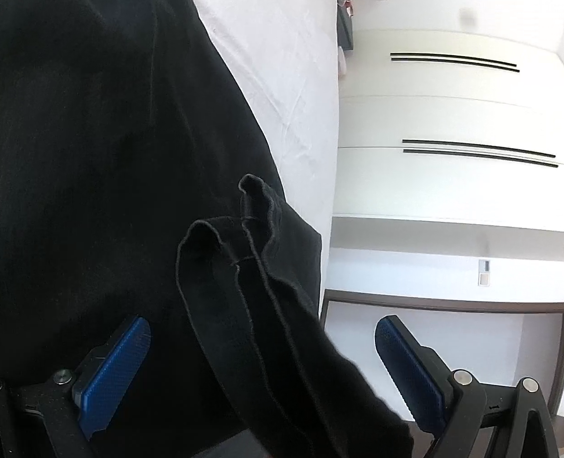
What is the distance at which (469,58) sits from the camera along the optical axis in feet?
5.125

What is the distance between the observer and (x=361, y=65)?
187.0 cm

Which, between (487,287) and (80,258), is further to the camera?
(487,287)

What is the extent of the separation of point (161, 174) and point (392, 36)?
2306 millimetres

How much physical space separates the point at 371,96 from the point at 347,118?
0.894ft

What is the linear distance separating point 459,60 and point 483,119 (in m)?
0.543

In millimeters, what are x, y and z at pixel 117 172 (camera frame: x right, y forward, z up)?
(-92, 138, 33)

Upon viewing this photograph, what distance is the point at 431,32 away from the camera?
1.509 m

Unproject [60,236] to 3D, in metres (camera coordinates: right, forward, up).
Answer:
(-0.109, 0.108, -0.002)

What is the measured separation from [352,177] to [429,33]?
4.441 feet

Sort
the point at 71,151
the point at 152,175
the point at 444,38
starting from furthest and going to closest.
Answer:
the point at 444,38, the point at 152,175, the point at 71,151

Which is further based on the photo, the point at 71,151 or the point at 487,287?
the point at 487,287

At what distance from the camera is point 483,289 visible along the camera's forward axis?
1680 millimetres

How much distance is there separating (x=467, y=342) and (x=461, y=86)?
6.609 ft

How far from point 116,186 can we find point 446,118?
2.124 metres

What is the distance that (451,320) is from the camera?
1891 mm

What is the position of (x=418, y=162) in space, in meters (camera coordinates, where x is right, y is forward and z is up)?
(0.913, 1.688, 0.449)

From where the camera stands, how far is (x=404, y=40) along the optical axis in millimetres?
1668

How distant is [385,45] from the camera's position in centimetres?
176.2

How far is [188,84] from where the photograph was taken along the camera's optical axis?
0.183m

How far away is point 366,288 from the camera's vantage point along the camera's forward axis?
6.543 ft

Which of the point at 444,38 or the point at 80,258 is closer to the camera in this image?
the point at 80,258

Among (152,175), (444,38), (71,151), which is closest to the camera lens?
(71,151)
